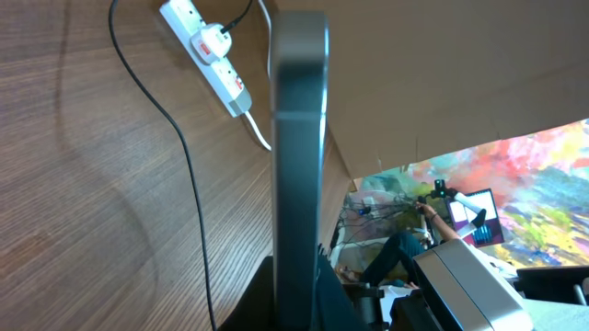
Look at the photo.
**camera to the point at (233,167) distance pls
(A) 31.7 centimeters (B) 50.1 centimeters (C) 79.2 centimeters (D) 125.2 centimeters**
B

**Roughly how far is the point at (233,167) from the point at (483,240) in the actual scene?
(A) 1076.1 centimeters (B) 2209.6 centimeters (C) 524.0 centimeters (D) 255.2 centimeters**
D

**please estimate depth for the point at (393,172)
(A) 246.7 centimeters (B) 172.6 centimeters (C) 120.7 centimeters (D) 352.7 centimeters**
A

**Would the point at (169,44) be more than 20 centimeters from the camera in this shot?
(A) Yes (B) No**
A

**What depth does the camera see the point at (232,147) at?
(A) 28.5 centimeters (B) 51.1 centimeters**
B

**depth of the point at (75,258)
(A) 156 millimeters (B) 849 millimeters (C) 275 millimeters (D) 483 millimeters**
C

